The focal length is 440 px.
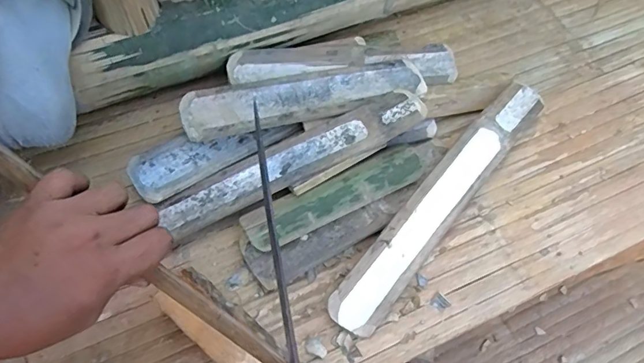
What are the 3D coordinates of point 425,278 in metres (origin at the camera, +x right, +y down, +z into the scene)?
(0.119, 0.113, 0.509)

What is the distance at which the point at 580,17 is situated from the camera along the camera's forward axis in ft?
2.377

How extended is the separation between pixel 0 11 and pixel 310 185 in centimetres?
34.1

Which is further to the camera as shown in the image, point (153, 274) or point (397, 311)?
point (397, 311)

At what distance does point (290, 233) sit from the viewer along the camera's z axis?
19.28 inches

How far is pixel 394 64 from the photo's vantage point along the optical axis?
59.2cm

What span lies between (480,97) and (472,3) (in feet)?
0.660

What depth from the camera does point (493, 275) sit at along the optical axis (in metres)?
0.518

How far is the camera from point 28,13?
0.406m

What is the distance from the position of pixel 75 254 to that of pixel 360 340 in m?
0.310

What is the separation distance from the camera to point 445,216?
1.715 ft

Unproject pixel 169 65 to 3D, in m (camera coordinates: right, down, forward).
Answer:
(-0.187, -0.142, 0.538)

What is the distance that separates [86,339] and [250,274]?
0.178m

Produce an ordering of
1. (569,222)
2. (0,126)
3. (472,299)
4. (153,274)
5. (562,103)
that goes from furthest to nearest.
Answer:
(562,103) > (569,222) > (472,299) > (0,126) > (153,274)

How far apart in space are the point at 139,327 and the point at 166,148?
0.202 metres

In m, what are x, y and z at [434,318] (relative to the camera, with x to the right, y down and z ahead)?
(0.126, 0.153, 0.492)

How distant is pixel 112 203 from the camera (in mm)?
290

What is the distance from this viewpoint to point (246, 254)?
0.489m

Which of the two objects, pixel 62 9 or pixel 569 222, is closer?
pixel 62 9

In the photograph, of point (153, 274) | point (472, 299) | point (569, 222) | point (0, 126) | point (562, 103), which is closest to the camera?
point (153, 274)

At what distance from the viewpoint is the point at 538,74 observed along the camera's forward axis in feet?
2.182

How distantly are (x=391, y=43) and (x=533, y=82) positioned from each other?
0.225m
